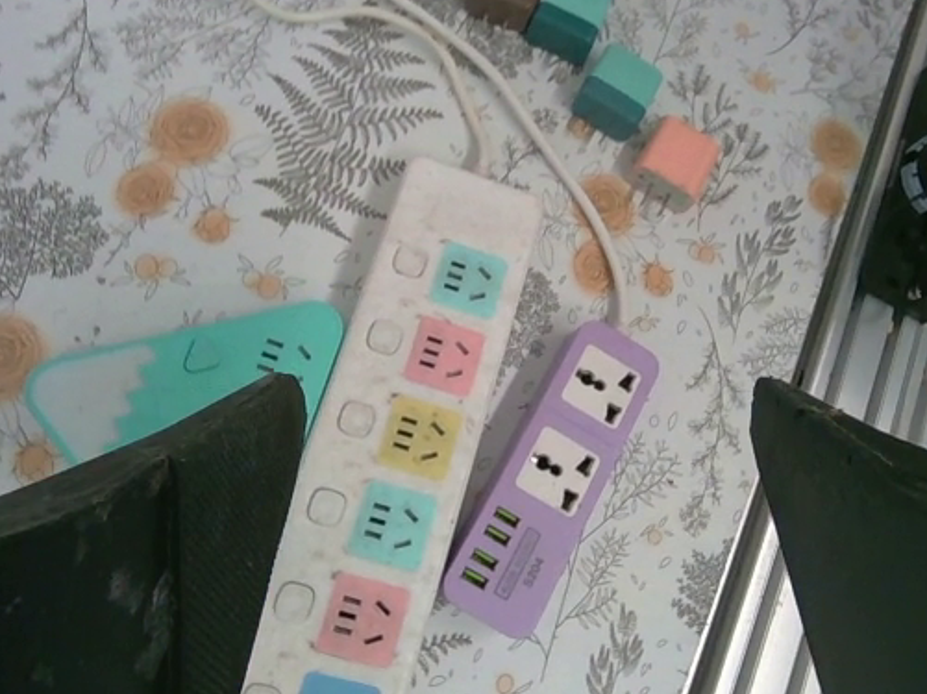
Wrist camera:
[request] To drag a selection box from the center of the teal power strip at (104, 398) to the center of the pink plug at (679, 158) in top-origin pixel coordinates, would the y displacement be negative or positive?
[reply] negative
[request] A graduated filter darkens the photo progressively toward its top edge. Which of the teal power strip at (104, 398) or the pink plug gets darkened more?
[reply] the pink plug
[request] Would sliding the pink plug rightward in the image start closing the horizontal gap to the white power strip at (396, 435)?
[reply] no
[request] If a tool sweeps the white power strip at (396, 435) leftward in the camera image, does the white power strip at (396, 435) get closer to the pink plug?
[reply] no
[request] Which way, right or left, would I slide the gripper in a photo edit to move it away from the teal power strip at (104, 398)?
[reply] right
